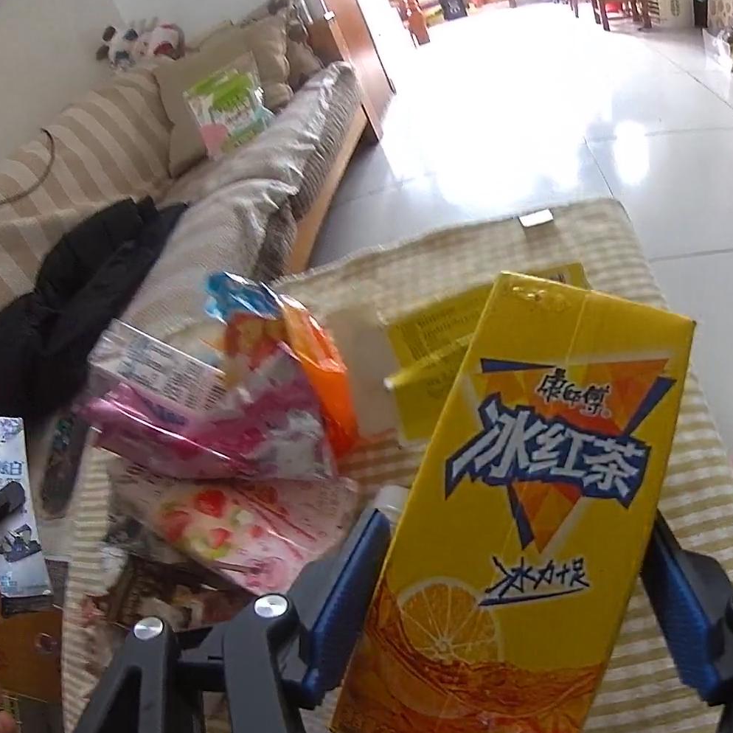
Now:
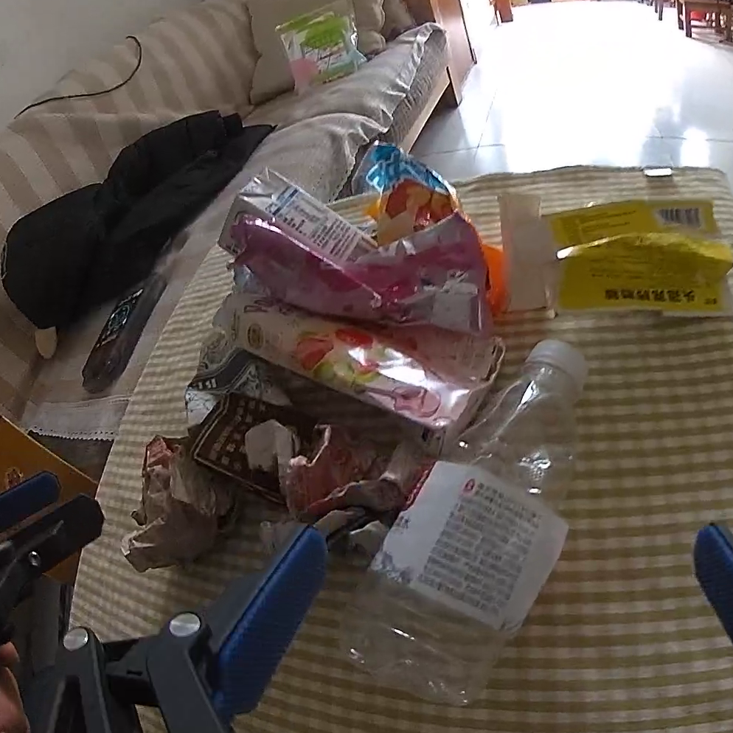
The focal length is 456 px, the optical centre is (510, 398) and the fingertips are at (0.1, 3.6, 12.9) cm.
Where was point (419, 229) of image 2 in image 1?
[255, 370]
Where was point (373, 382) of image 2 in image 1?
[226, 557]
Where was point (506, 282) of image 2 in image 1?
[354, 409]
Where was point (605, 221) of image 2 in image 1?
[451, 318]
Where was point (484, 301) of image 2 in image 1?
[329, 441]
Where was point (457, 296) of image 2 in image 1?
[299, 441]
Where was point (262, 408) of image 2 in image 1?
[156, 569]
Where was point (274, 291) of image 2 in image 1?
[137, 462]
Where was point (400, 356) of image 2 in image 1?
[252, 519]
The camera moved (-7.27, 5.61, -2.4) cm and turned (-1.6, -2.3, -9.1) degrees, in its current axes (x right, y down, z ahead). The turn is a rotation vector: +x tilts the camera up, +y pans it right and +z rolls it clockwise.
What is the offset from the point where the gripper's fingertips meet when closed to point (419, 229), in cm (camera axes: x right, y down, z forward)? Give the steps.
In image 1: (255, 370)
Lens distortion: too large to triangulate
Depth ≈ 25.3 cm
Right of the camera ≈ -5.4 cm
Down from the camera ≈ -10.0 cm
From the fingertips = (right, down, depth) - fingertips = (-5.4, -10.0, 25.3) - (0.1, 3.6, 12.9) = (-5.5, -13.6, 12.4) cm
Between the fingers? no
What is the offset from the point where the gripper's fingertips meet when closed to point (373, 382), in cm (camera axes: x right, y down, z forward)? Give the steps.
In image 1: (226, 557)
Lens distortion: too large to triangulate
Depth ≈ 20.6 cm
Right of the camera ≈ -6.4 cm
Down from the camera ≈ -0.8 cm
From the fingertips = (right, down, depth) - fingertips = (-6.4, -0.8, 20.6) - (0.1, 3.6, 12.9) = (-6.5, -4.4, 7.7) cm
Between the fingers? no
